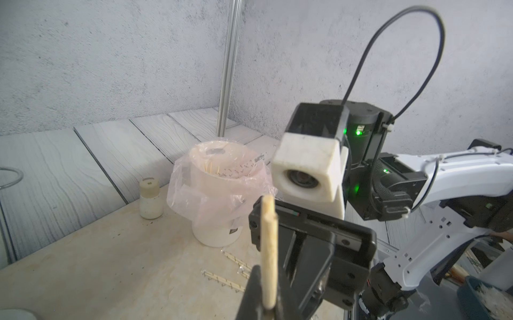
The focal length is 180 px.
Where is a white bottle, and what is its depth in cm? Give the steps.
Position in the image: (150, 201)
Edges: (149, 177), (152, 218)
Apparent span = √((152 - 149)² + (218 - 177)²) = 41 px
True span ≈ 11.9 cm
Depth = focal length × true span / apparent span = 180 × 11.9 / 41 = 52.2 cm
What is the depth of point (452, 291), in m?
0.627
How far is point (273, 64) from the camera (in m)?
0.680
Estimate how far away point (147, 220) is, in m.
0.530
